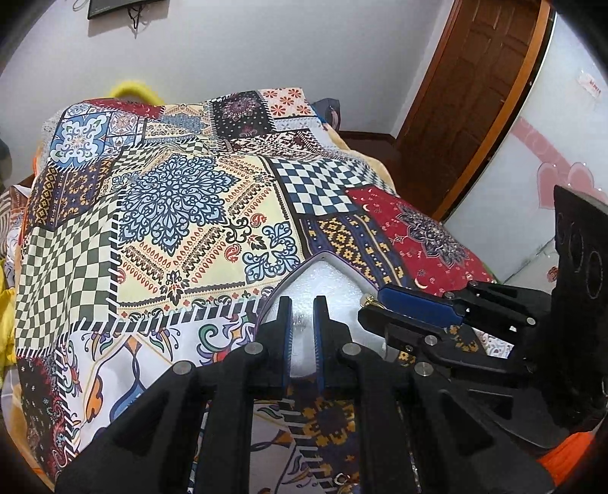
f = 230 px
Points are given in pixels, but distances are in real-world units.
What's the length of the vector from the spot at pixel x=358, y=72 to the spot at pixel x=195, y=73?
1.064 m.
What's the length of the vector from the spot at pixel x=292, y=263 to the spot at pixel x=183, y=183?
0.137 m.
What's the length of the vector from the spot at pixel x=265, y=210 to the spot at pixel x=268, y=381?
0.175 m.
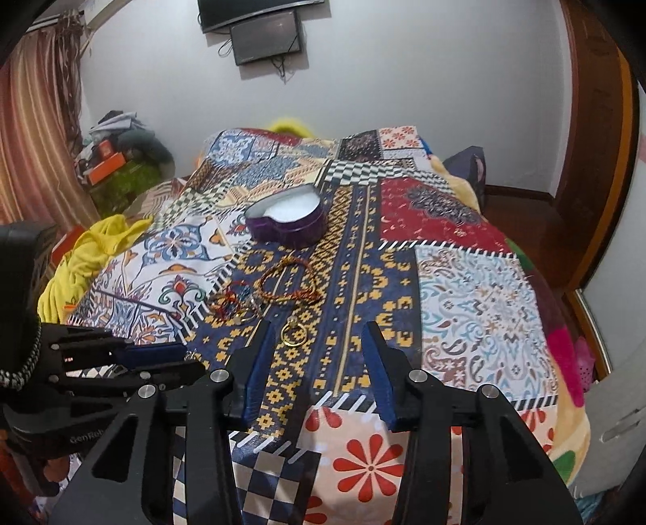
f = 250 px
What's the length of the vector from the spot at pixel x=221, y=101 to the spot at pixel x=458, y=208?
1.579 m.
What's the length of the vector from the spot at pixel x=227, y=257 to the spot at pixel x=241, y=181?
0.209 m.
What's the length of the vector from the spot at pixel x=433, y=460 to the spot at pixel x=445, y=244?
0.220 m.
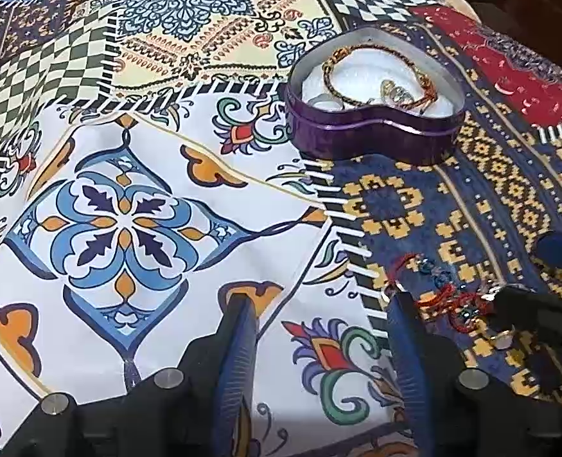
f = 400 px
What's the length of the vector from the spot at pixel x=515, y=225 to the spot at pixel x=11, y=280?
0.234 m.
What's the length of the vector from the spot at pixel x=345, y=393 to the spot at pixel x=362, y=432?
0.015 m.
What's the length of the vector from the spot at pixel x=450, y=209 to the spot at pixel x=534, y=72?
0.185 m.
